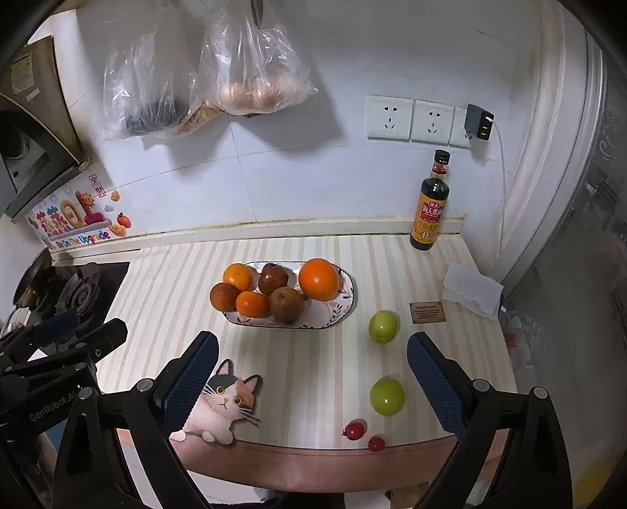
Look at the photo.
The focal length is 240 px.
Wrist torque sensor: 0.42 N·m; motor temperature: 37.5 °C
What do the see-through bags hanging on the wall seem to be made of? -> Clear plastic
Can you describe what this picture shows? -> A robot gripper is open over a striped kitchen counter with a plate of fruit, a dark sauce bottle, two green fruits, two small red fruits and a cat-shaped item on it.
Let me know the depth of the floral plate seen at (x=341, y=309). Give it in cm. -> 45.3 cm
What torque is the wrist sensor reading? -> The wrist torque sensor reads 0.42 N·m.
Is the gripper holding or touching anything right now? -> No, the gripper is open and doesn't appear to be holding anything.
